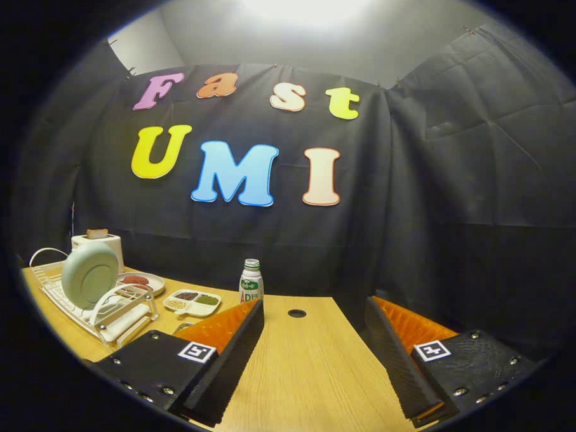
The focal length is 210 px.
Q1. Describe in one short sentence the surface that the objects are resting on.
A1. The objects are on a light wood-grain tabletop.

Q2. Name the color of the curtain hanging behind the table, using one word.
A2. Black

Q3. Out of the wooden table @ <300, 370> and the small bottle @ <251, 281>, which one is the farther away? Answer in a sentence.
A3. The small bottle, it's more distant.

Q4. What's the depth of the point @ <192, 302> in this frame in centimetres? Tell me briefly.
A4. 51.3 cm, roughly.

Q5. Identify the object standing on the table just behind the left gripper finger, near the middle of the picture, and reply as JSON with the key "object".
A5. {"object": "bottle"}

